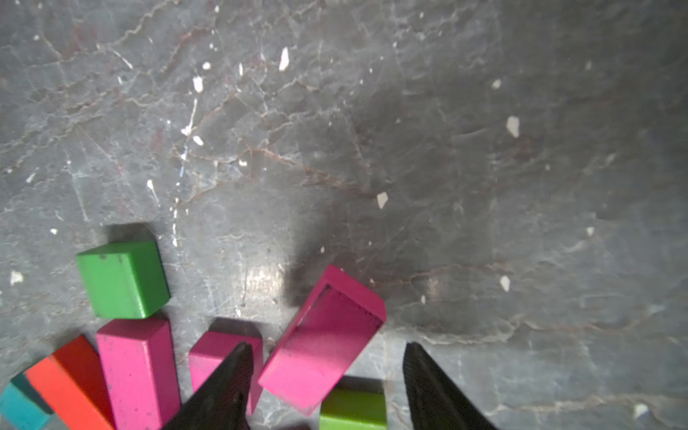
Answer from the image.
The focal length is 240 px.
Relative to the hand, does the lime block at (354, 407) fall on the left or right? right
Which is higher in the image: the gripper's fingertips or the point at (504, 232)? the point at (504, 232)
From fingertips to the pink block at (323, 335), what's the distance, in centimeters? about 1.1 centimeters
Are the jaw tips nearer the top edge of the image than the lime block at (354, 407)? yes
